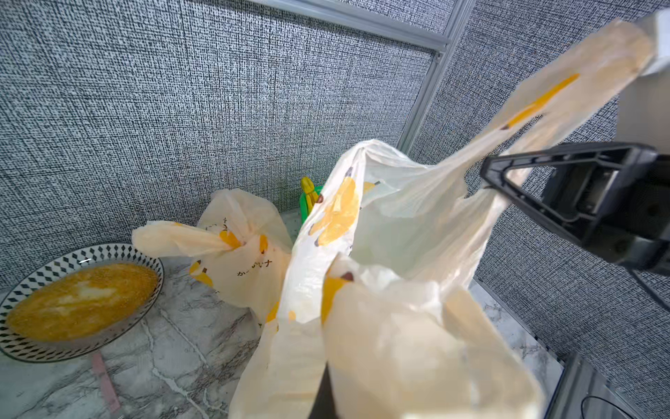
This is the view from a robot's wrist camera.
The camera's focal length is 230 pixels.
Estimate depth: point (74, 103). 35.4 cm.
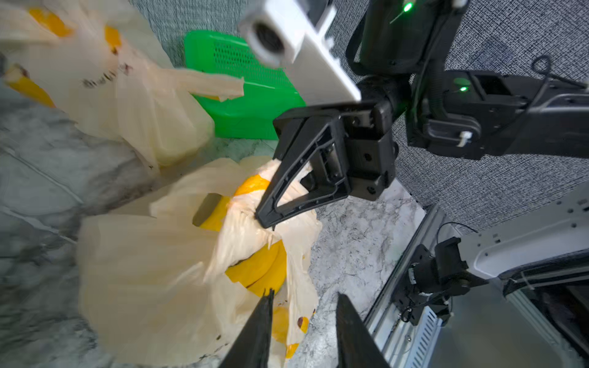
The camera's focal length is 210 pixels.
Estimate depth: point (522, 333). 55.1 cm.
